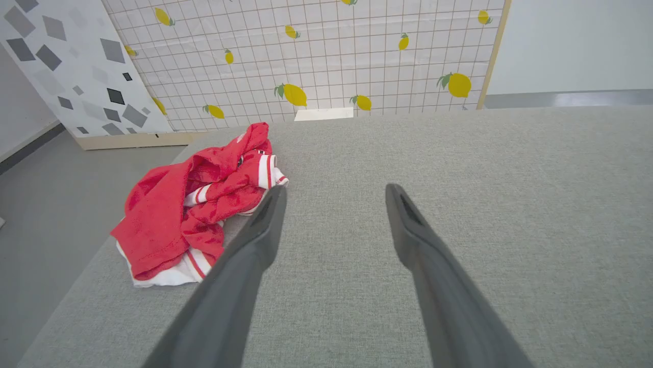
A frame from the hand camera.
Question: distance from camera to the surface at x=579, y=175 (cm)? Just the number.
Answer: 27.2

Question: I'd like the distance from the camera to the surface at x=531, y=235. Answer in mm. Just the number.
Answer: 223

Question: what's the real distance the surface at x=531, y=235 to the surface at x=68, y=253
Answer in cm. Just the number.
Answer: 120.0

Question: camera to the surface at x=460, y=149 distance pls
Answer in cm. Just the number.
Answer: 33.2

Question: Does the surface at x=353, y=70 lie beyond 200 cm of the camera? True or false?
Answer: False.

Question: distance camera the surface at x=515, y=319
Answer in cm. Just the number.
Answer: 17.9

